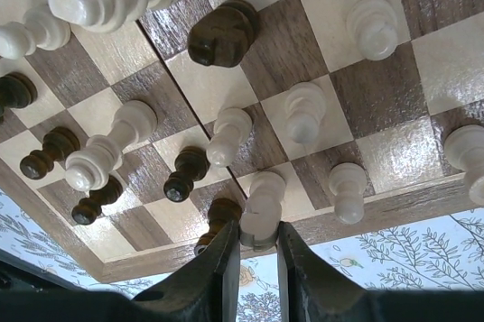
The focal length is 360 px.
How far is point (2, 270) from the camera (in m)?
0.315
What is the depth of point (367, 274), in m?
0.233
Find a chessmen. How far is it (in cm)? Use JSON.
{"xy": [60, 143], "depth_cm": 16.7}
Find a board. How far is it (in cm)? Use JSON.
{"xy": [465, 67], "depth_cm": 12.3}
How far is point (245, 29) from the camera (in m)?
0.107
